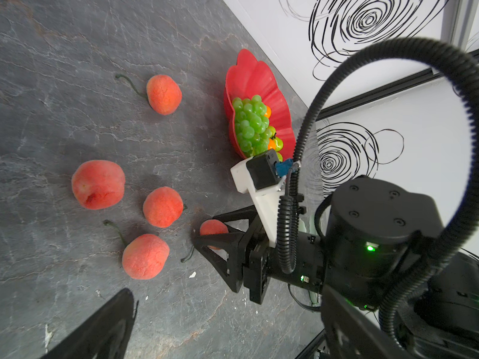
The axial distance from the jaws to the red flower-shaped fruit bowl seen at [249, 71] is 15.6 inches.
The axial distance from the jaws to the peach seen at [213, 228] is 6.0 inches.
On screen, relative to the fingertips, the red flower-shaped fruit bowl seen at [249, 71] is higher.
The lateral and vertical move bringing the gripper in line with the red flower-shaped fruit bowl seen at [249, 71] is 1.9 inches to the right and 3.7 inches up.
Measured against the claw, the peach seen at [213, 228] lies left.
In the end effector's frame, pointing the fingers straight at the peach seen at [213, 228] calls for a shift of 0.7 inches to the left and 3.3 inches down.
